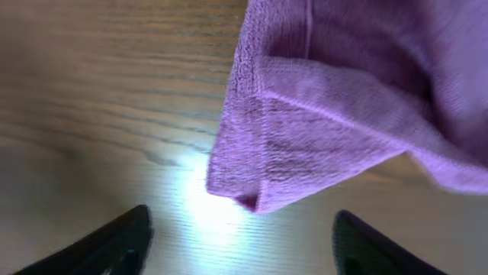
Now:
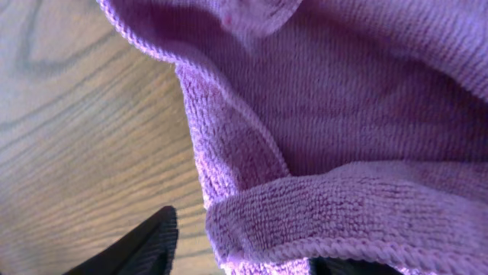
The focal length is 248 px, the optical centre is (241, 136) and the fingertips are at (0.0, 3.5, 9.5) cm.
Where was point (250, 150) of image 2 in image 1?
[293, 30]
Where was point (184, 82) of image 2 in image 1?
out of view
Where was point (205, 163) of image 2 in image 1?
[257, 21]
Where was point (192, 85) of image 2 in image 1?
out of view
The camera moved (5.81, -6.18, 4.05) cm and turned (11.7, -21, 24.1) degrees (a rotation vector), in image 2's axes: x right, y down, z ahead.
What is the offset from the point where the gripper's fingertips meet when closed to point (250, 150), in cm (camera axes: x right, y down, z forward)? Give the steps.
In image 1: (293, 30)
Lens distortion: small
Without the rotation = (293, 30) rotated by (-11.7, 21, -24.1) degrees = (347, 45)
Shift in y = 45 − 150 = -105 px
Pixels from centre = 45 − 136 = -91 px
Depth = (focal length × move down − pixels from centre × move ahead) / shift = (248 × (-6.18) − (-91) × 4.05) / (-105) = (-1532.64 − (-368.55)) / (-105) = -1164.09 / (-105) = 11.1 cm
Right of the camera = (x − centre x) × depth / focal length = (250 − 241) × 11.1 / 248 = 0.4 cm
Down from the camera = (y − centre y) × depth / focal length = (150 − 136) × 11.1 / 248 = 0.6 cm
From the fingertips = (right, down, depth) − fingertips = (0.4, 0.6, 11.1) − (0.0, 3.5, 9.5) = (0.4, -2.9, 1.6) cm
If I closed now, would that point be between the fingertips? no
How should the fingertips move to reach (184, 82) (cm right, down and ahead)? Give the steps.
In image 1: out of view, so can't triangulate
Depth by eye ≈ 12.6 cm
Right of the camera = (x − centre x) × depth / focal length = (184 − 241) × 12.6 / 248 = -2.9 cm
Down from the camera = (y − centre y) × depth / focal length = (82 − 136) × 12.6 / 248 = -2.7 cm
From the fingertips = (right, down, depth) − fingertips = (-2.9, -2.7, 12.6) − (0.0, 3.5, 9.5) = (-2.9, -6.2, 3.1) cm
If I closed now, would that point be between the fingertips? no
